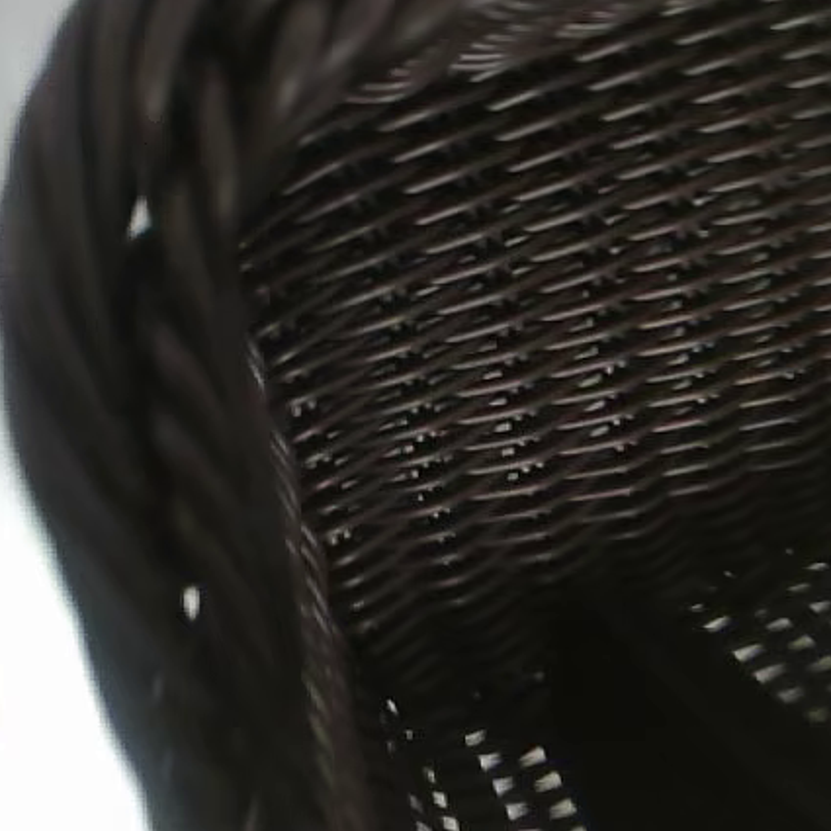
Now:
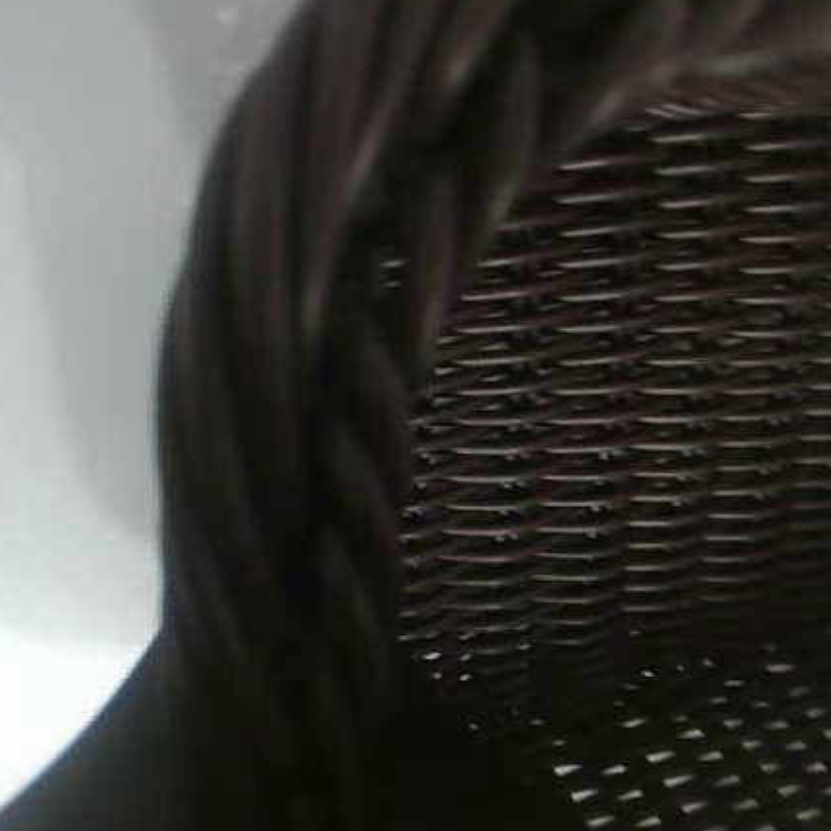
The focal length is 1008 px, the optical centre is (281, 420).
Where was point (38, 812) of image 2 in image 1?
on the gripper
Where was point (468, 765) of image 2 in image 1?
on the gripper
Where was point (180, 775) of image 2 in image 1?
on the gripper
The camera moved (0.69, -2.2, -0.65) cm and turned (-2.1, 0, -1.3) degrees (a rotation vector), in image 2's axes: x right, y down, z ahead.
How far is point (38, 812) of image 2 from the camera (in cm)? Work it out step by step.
In image 1: it moves with the camera, so can't triangulate
Depth by eye ≈ 7.3 cm
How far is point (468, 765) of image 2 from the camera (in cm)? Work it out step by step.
In image 1: it moves with the camera, so can't triangulate
Depth by eye ≈ 8.1 cm
